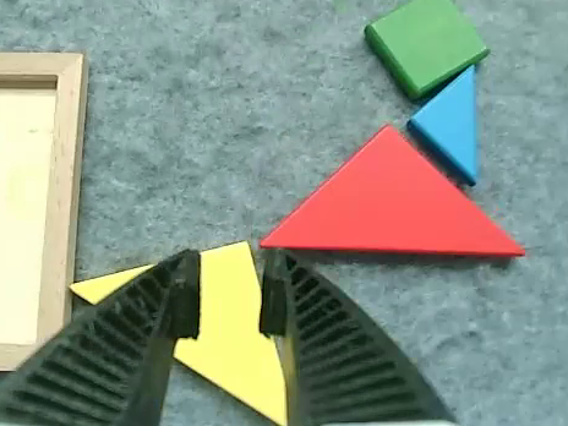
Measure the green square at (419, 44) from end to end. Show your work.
Physical size ≈ 3.7 cm
Endpoints: (386, 65), (464, 17)
Apparent size = sqrt((464 - 386)^2 + (65 - 17)^2) = 92 px
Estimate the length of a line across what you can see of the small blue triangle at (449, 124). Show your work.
Physical size ≈ 2.4 cm
Endpoints: (408, 126), (475, 124)
Apparent size = sqrt((475 - 408)^2 + (126 - 124)^2) = 67 px
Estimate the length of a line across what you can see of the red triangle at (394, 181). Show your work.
Physical size ≈ 4.5 cm
Endpoints: (392, 251), (396, 131)
Apparent size = sqrt((396 - 392)^2 + (251 - 131)^2) = 120 px
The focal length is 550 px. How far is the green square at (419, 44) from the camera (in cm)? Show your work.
Distance from the camera = focal length * physical size / apparent size = 550 * 3.7 / 92 = 22.1 cm
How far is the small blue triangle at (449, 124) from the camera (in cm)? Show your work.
Distance from the camera = focal length * physical size / apparent size = 550 * 2.4 / 67 = 19.7 cm
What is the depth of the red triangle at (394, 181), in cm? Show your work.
Distance from the camera = focal length * physical size / apparent size = 550 * 4.5 / 120 = 20.6 cm
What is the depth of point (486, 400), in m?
0.192
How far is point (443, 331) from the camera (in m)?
0.197
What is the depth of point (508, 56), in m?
0.223
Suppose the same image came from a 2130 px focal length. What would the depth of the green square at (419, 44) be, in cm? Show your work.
Distance from the camera = focal length * physical size / apparent size = 2130 * 3.7 / 92 = 85.7 cm
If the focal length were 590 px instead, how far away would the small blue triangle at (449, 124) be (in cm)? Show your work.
Distance from the camera = focal length * physical size / apparent size = 590 * 2.4 / 67 = 21.1 cm
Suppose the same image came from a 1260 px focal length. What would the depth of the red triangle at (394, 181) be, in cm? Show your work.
Distance from the camera = focal length * physical size / apparent size = 1260 * 4.5 / 120 = 47.2 cm
